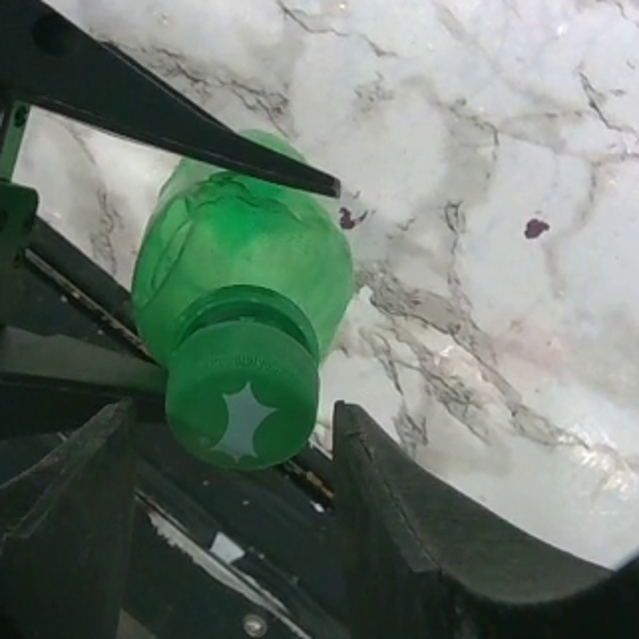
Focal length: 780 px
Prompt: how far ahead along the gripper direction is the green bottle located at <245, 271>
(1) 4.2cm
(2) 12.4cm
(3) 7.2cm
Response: 1

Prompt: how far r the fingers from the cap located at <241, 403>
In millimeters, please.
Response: 4mm

